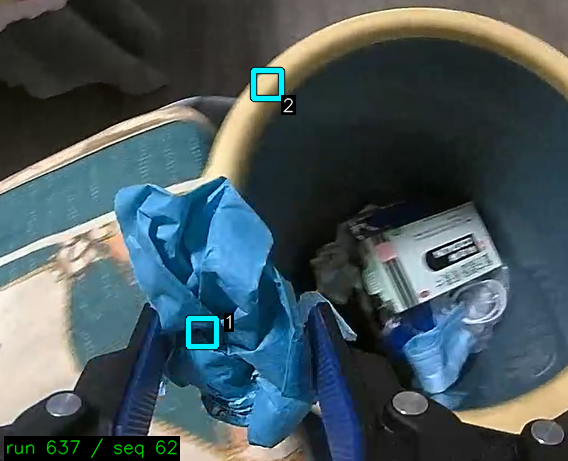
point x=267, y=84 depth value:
27 cm.
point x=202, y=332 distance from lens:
11 cm.
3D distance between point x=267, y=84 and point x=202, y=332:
19 cm.
